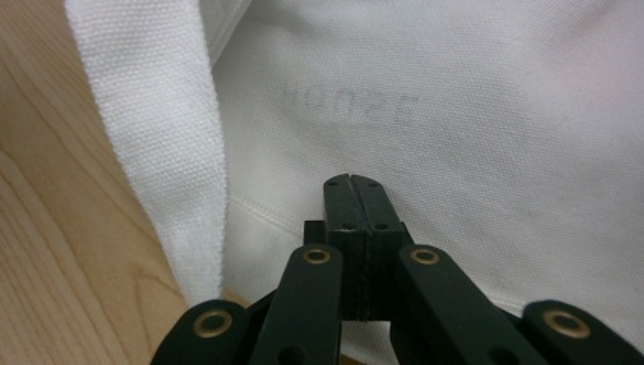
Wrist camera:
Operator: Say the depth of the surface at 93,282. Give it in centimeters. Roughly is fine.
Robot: Roughly 10 cm.
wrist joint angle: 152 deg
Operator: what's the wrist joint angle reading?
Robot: The wrist joint angle reads 152 deg.
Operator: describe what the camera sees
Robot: A black gripper with its fingers together is over white woven cloth with a wide strap and faint lettering, lying on light wood grain.
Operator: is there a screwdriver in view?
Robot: No, there's no screwdriver in view.
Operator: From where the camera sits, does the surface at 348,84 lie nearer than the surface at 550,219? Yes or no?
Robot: no
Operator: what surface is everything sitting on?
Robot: A light wood-grain surface.
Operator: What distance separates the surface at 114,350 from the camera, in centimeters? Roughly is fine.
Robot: It's roughly 9 cm from the lens.
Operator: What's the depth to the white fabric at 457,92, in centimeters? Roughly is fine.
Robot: It's roughly 10 cm from the lens.
